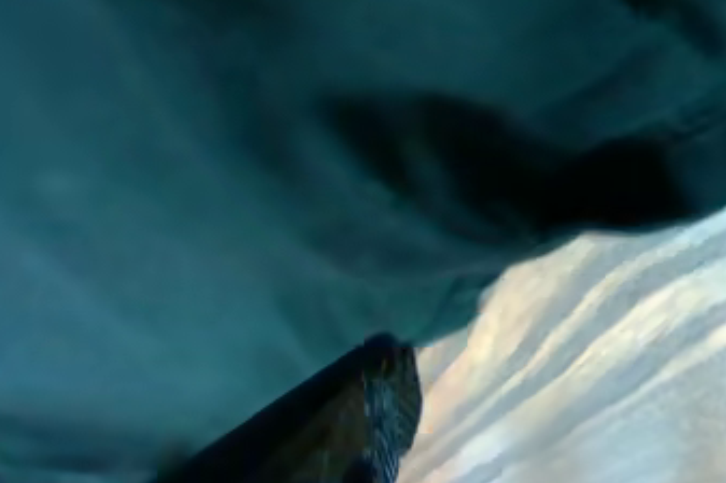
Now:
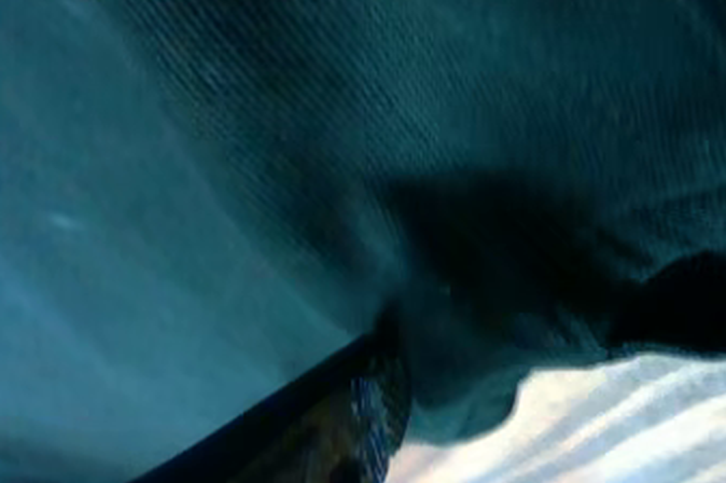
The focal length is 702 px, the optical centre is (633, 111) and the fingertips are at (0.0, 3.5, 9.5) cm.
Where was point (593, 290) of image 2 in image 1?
[518, 186]
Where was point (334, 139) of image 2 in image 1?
[282, 72]
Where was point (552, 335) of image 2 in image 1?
[493, 229]
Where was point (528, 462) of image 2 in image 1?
[509, 381]
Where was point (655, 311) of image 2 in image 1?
[575, 196]
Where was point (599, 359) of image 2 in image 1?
[535, 243]
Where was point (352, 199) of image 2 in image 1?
[304, 125]
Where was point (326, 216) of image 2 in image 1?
[283, 142]
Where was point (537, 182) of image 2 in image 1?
[454, 94]
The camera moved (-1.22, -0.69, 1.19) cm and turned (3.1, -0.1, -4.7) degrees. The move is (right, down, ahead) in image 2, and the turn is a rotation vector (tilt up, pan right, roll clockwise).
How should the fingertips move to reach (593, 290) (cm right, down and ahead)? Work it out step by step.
Same point in image 1: (518, 186)
Lens distortion: small
With the camera's turn undone = (518, 186) rotated by (-3.1, 0.1, 4.7) degrees = (511, 215)
Disparity in x = 511 − 593 = -82 px
Pixels from centre = 511 − 633 = -122 px
Depth = (focal length × move right − pixels from centre × move ahead) ÷ disparity = (702 × (-1.22) − (-122) × 1.19) ÷ (-82) = (-856.44 − (-145.18)) ÷ (-82) = -711.26 ÷ (-82) = 8.7 cm
Right of the camera = (x − centre x) × depth ÷ focal length = (593 − 633) × 8.7 ÷ 702 = -0.5 cm
Down from the camera = (y − centre y) × depth ÷ focal length = (290 − 111) × 8.7 ÷ 702 = 2.2 cm
From the fingertips = (right, down, depth) − fingertips = (-0.5, 2.2, 8.7) − (0.0, 3.5, 9.5) = (-0.5, -1.3, -0.8) cm
Would the fingertips close on that exact spot? maybe
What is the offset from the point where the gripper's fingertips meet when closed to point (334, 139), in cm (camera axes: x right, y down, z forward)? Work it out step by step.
Same point in image 1: (282, 72)
Lens distortion: small
With the camera's turn undone = (282, 72) rotated by (-3.1, 0.1, 4.7) degrees = (287, 82)
Disparity in y = 82 − 139 = -57 px
Pixels from centre = 82 − 111 = -29 px
Depth = (focal length × move down − pixels from centre × move ahead) ÷ disparity = (702 × (-0.69) − (-29) × 1.19) ÷ (-57) = (-484.38 − (-34.51)) ÷ (-57) = -449.87 ÷ (-57) = 7.9 cm
Right of the camera = (x − centre x) × depth ÷ focal length = (334 − 633) × 7.9 ÷ 702 = -3.4 cm
Down from the camera = (y − centre y) × depth ÷ focal length = (139 − 111) × 7.9 ÷ 702 = 0.3 cm
From the fingertips = (right, down, depth) − fingertips = (-3.4, 0.3, 7.9) − (0.0, 3.5, 9.5) = (-3.4, -3.2, -1.6) cm
Would the fingertips close on that exact spot? no
